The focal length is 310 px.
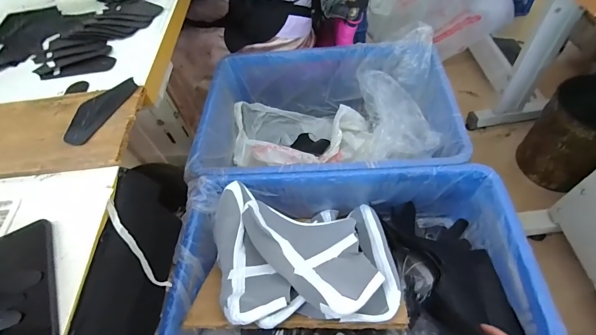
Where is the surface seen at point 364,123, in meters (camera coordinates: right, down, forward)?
(0.198, -0.132, 0.912)

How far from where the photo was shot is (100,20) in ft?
2.257

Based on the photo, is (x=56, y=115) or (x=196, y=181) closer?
(x=56, y=115)

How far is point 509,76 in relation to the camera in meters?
1.157

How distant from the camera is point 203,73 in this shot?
3.469 ft

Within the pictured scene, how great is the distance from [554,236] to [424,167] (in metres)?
0.779

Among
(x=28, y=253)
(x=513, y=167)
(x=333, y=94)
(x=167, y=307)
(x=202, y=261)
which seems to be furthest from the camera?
(x=513, y=167)

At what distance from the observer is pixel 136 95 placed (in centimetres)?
52.5

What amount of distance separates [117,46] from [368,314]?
2.230 feet

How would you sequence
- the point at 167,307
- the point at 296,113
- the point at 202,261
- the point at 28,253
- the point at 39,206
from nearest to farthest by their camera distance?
1. the point at 28,253
2. the point at 39,206
3. the point at 167,307
4. the point at 202,261
5. the point at 296,113

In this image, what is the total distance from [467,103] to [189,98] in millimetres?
1347

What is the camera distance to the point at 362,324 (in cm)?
47.0

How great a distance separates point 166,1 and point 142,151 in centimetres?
49.3

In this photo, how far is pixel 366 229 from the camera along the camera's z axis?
23.90 inches

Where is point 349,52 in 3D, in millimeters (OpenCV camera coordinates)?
(143, -318, 843)

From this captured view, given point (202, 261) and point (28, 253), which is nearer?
point (28, 253)

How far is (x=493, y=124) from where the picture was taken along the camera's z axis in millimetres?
1305

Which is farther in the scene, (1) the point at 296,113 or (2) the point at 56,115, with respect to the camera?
(1) the point at 296,113

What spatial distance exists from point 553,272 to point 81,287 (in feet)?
4.314

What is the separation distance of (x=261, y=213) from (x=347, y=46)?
52.6cm

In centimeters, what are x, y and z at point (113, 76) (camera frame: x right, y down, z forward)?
(-33.4, -16.6, 58.2)

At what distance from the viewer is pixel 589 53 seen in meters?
1.401

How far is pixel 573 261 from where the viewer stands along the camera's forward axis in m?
0.958
